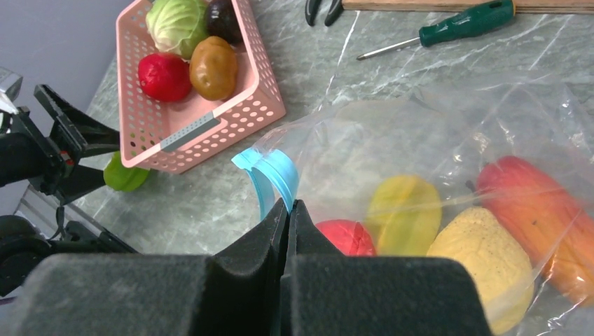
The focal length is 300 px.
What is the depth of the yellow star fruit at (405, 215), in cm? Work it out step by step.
True span ≈ 6.3 cm
Edges: (366, 215), (441, 215)
Span in the image = 441 - 366 = 75 px
Depth = focal length × true span / span in the image = 300 × 6.3 / 75 = 25.2 cm
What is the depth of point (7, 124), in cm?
35.4
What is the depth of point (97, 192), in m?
0.52
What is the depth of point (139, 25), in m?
0.49
